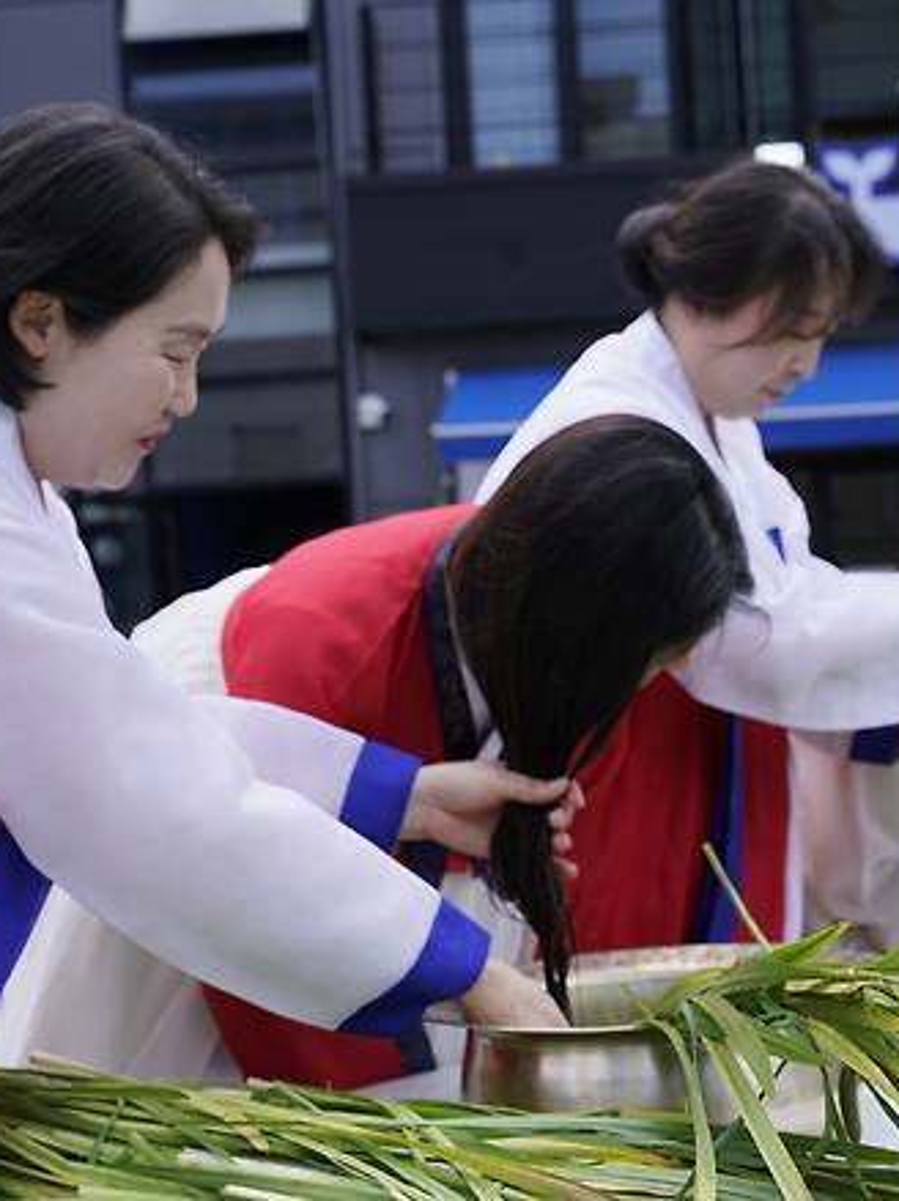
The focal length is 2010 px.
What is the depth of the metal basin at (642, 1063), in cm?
114.6
